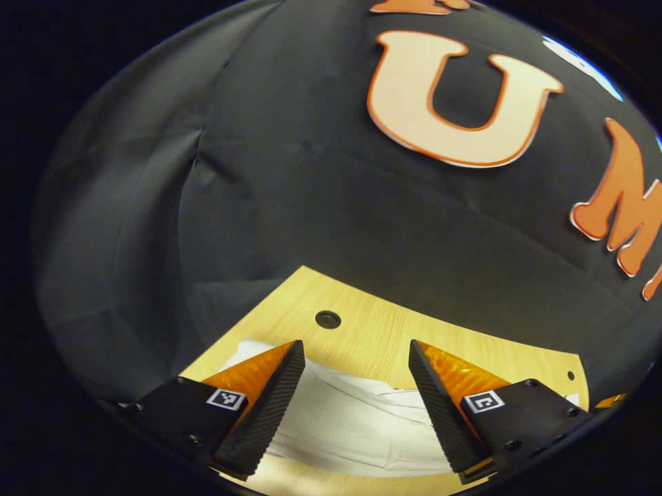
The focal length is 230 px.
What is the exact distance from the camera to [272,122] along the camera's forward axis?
0.307 metres

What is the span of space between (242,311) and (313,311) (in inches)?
8.60

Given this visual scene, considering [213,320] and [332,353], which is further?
[213,320]

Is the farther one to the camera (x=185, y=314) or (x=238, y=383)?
(x=185, y=314)

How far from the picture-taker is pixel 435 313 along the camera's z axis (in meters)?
0.406

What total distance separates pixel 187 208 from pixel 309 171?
0.914 feet

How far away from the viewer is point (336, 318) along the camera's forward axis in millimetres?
408

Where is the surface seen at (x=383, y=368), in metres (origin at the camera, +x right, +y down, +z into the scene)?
(0.081, 0.231, 0.311)

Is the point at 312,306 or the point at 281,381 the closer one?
the point at 281,381

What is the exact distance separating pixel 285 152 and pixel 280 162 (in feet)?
0.074

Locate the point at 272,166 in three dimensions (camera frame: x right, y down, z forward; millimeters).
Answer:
(-107, -162, 355)

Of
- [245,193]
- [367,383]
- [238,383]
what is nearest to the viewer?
[238,383]

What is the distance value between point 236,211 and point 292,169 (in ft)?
0.511

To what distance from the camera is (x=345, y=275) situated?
0.437 m

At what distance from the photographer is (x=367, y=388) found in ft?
0.854

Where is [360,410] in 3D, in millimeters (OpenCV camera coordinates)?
(31, 256, 226)

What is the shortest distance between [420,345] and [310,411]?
0.715 feet

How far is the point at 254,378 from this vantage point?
0.092 m

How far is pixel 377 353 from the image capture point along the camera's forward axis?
0.343 meters

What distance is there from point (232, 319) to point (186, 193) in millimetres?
367

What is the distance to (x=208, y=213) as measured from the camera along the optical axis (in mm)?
411

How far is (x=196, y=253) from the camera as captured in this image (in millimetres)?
450

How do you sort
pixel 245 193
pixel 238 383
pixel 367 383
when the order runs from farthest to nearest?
pixel 245 193 → pixel 367 383 → pixel 238 383
